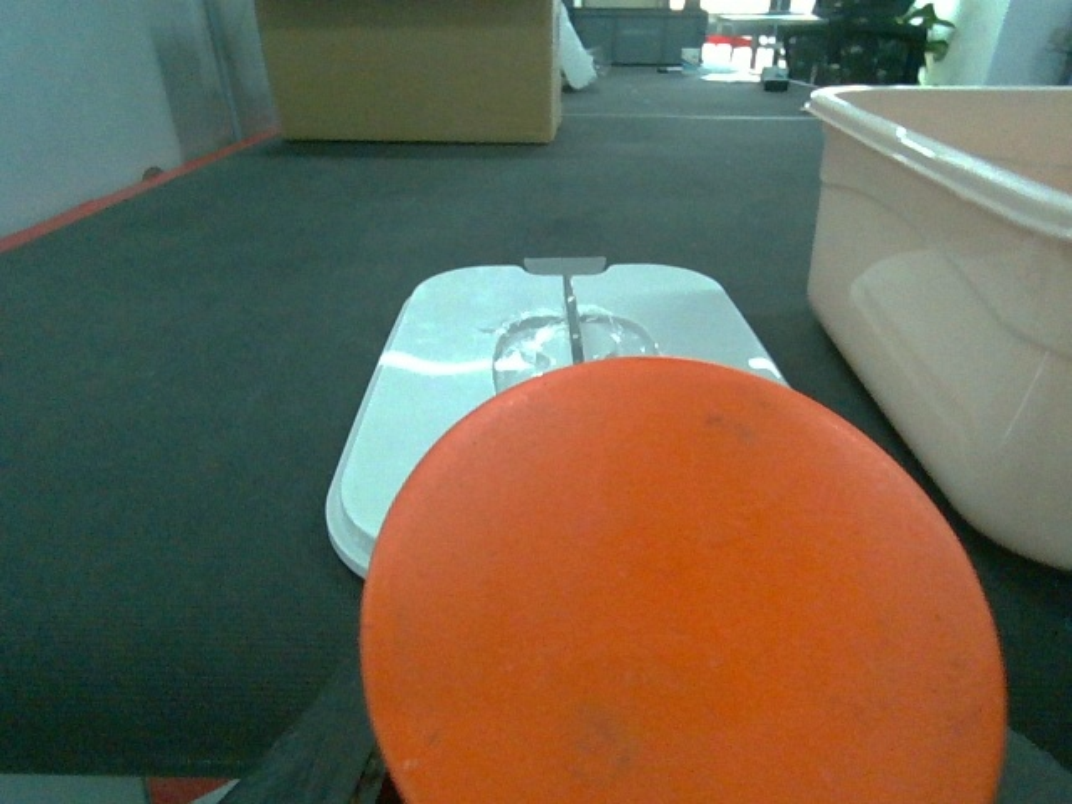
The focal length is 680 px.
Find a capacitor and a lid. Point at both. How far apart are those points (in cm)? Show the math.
Capacitor: at (687, 588), depth: about 6.6 cm
Lid: at (453, 360), depth: about 40.0 cm
Offset across the image: about 8.8 cm
Depth offset = 40.0 - 6.6 = 33.4 cm
Total distance = sqrt(offset across the image^2 + depth offset^2) = sqrt(8.8^2 + 33.4^2) = 34.5 cm
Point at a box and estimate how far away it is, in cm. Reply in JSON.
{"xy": [953, 283], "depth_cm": 27.0}
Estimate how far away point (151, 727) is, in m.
0.232
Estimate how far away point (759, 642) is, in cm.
6.3
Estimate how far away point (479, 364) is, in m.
0.396
